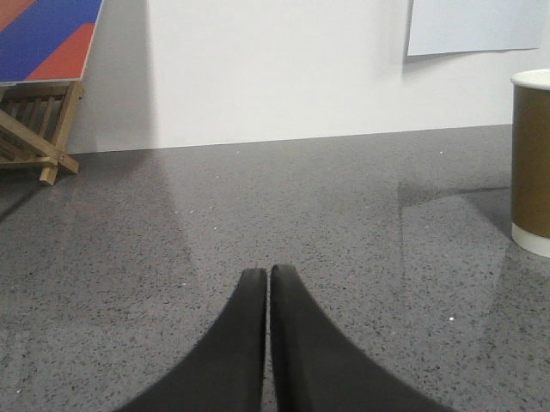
Question: Has the spot at (x=65, y=14) got more than 60 centimeters of space between it and the camera? (Y/N)
Answer: N

Question: Distance from the spot at (x=114, y=199) to the spot at (x=284, y=33)?
Answer: They're about 34.7 centimeters apart.

Question: Tell me the distance between the spot at (x=254, y=41) and the spot at (x=65, y=14).
Answer: approx 26.0 centimeters

Question: Report the depth value at the spot at (x=114, y=199).
Answer: Maybe 47.4 centimeters.

Question: What's the camera depth reading for the spot at (x=327, y=372)?
Answer: I'd estimate 6.9 centimeters.

Question: depth from camera for the spot at (x=119, y=190)
Answer: The camera is 50.0 centimeters from the spot at (x=119, y=190).

Question: Work out how far the spot at (x=254, y=41) is from the camera's viewpoint.
Answer: I'd estimate 63.4 centimeters.

Question: camera to the spot at (x=534, y=21) distance pls
Answer: Close to 60.3 centimeters.

